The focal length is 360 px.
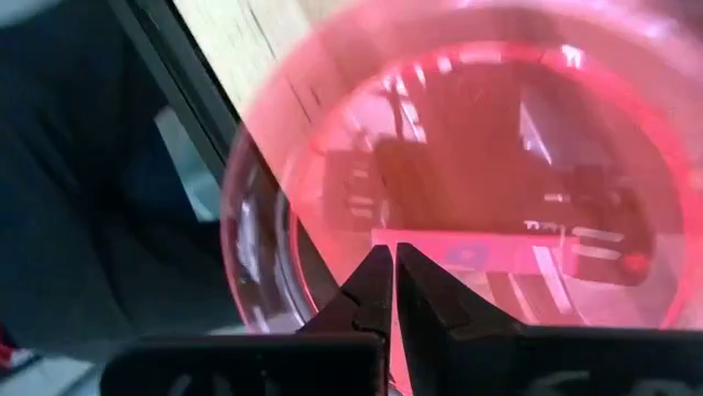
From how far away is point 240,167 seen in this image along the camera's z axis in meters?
0.126

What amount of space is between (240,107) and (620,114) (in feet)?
0.367

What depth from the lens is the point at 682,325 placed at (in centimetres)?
10.0

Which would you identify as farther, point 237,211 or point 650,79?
point 237,211

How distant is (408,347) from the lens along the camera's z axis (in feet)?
0.278

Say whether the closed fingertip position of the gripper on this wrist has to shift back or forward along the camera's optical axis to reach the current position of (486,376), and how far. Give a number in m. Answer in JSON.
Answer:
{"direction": "back", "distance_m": 0.064}

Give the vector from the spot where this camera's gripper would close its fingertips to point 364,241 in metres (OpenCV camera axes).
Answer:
(-0.009, -0.004, 0.011)

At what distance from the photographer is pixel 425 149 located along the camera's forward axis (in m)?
0.110

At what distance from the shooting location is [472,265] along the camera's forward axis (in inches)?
4.44

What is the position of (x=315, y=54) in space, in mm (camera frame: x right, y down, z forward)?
(-13, -44, 110)

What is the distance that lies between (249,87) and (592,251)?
0.116 m

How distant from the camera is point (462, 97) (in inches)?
4.07

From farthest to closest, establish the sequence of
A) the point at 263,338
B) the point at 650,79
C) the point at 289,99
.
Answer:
the point at 289,99, the point at 650,79, the point at 263,338

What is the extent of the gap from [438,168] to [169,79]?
0.318 feet

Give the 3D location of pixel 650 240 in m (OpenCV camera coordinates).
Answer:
(0.081, 0.012, 0.099)

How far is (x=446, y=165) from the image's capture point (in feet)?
0.358

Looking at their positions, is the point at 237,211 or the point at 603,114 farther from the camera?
the point at 237,211

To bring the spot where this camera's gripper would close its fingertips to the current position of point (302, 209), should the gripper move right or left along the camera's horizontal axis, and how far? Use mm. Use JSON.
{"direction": "left", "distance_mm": 30}

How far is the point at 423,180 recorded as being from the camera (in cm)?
11.2

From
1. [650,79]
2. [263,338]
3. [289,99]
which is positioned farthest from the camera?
[289,99]

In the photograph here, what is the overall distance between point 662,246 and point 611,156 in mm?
29

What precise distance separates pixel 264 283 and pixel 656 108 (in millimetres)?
132

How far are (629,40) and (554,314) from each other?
0.256 ft

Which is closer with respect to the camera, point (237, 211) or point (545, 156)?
point (545, 156)

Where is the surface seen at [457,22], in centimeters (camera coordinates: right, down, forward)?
(2.7, -4.8, 9.7)

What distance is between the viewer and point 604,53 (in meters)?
0.091

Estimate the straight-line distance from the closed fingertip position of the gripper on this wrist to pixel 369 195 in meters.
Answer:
0.022
